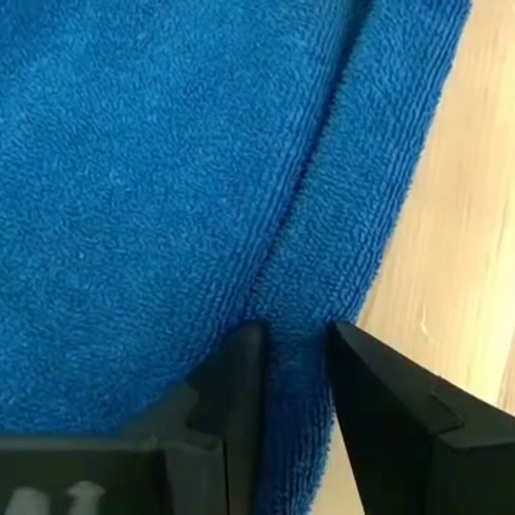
Which way must you shift to be aligned with the blue cloth at (109, 180): left or right? Should be left.
The blue cloth at (109, 180): how far in front of the fingers, along the direction the hand points? 0.9 cm from the fingertips.
Determine the vertical component, in the gripper camera image, of the blue cloth at (109, 180)'s offset from the gripper's pointing line. 3.7 cm up in the wrist view.
